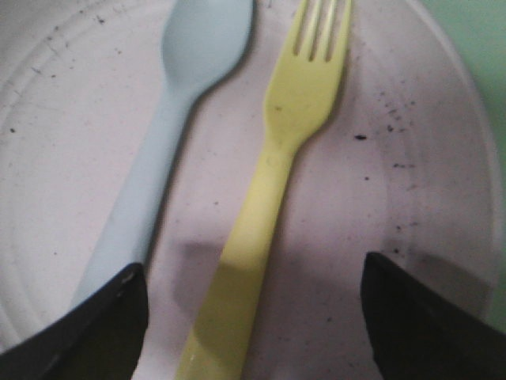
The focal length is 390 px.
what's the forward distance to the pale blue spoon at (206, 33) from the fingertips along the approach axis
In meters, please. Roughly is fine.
0.06 m
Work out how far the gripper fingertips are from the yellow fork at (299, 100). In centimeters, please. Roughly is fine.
7 cm
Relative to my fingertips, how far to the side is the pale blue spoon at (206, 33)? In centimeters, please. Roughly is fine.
left by 2 cm
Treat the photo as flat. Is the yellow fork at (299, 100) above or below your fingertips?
above
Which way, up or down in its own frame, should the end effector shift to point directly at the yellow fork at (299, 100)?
up
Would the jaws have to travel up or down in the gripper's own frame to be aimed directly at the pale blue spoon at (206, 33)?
up
